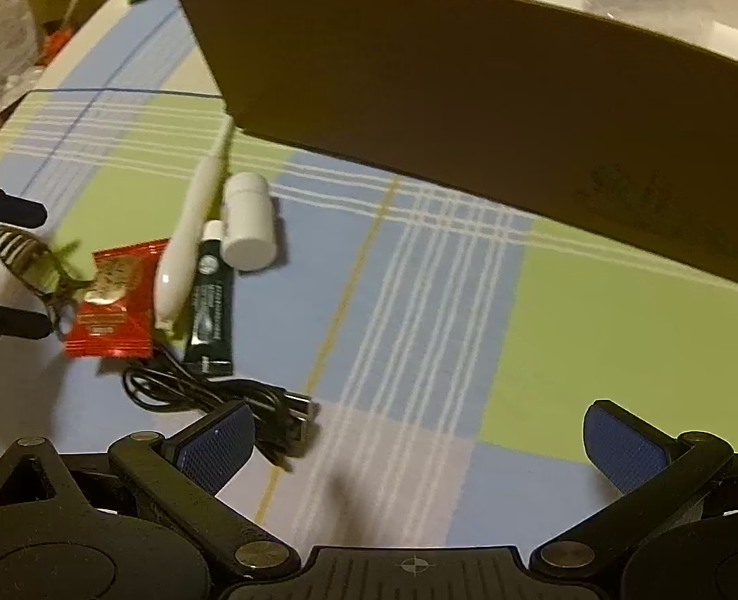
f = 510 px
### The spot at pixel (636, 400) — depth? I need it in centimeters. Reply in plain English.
The distance between the lens and the spot at pixel (636, 400) is 19.6 centimeters.

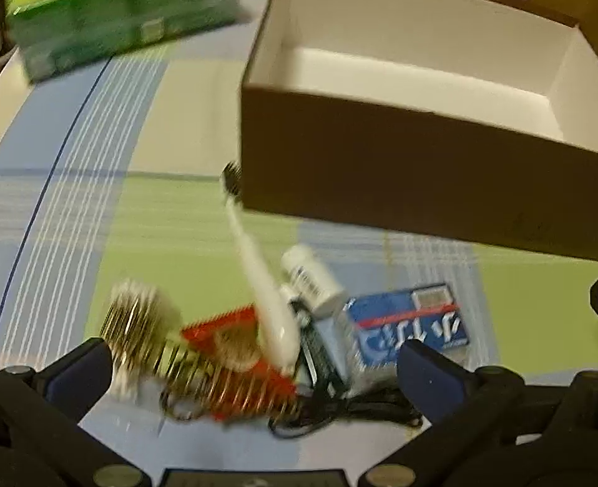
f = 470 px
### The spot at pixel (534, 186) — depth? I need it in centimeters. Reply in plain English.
The distance between the lens and the spot at pixel (534, 186) is 30.4 centimeters.

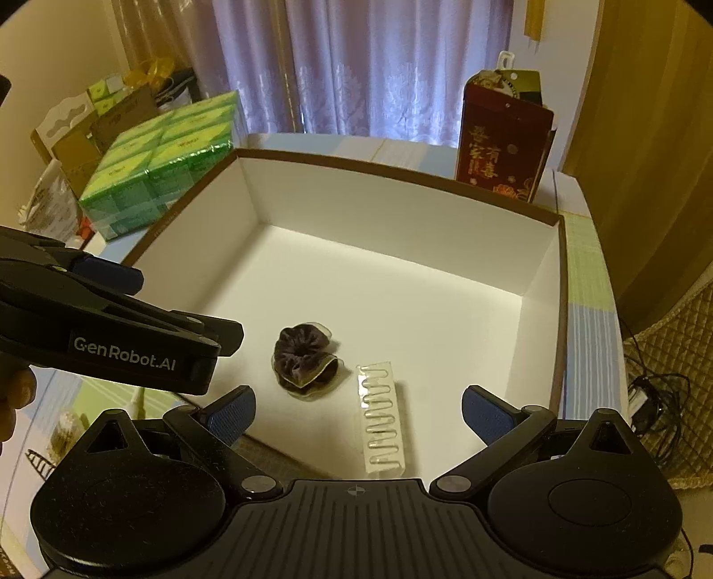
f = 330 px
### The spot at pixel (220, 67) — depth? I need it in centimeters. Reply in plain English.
The distance between the lens and the spot at pixel (220, 67) is 112.4 centimeters.

